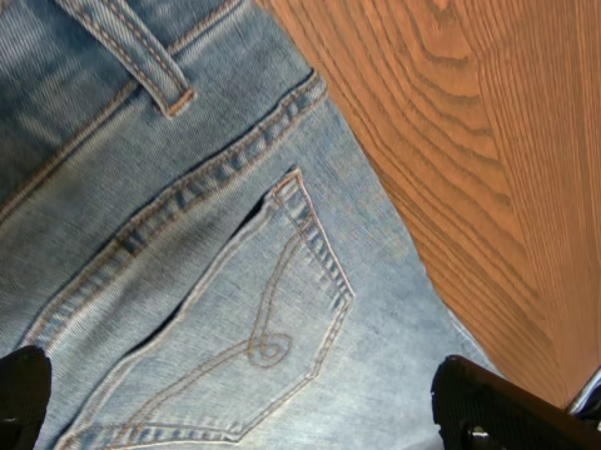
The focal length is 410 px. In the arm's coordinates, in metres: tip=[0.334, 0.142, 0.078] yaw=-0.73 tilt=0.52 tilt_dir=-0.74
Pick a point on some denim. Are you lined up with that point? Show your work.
Denim: pixel (119, 210)
Where the gripper would land: (137, 230)
Offset right in the image ≈ -0.006 m
Offset up in the image ≈ 0.010 m
Image right, in the arm's axes = (cos(yaw), sin(yaw)) = (cos(-0.73), sin(-0.73)) = (0.745, -0.667)
Image up, in the arm's axes = (-sin(yaw), cos(yaw)) = (0.667, 0.745)
Move = offset right * image right + offset up * image up = -0.006 * (0.745, -0.667) + 0.010 * (0.667, 0.745) = (0.002, 0.011) m
Target = tip + move = (0.334, 0.142) + (0.002, 0.011) = (0.336, 0.153) m
Distance to move = sqrt(0.002^2 + 0.011^2) = 0.011 m
Lined up (within 0.02 m)? 0.011 < 0.02, so yes
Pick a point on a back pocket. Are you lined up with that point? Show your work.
Back pocket: pixel (233, 358)
Where the gripper would land: (137, 230)
Offset right in the image ≈ 0.041 m
Offset up in the image ≈ -0.083 m
Image right, in the arm's axes = (cos(yaw), sin(yaw)) = (cos(-0.73), sin(-0.73)) = (0.745, -0.667)
Image up, in the arm's axes = (-sin(yaw), cos(yaw)) = (0.667, 0.745)
Move = offset right * image right + offset up * image up = 0.041 * (0.745, -0.667) + (-0.083) * (0.667, 0.745) = (-0.025, -0.089) m
Target = tip + move = (0.334, 0.142) + (-0.025, -0.089) = (0.309, 0.053) m
Distance to move = sqrt((-0.025)^2 + (-0.089)^2) = 0.092 m
Lined up (within 0.02 m)? 0.092 >= 0.02, so no
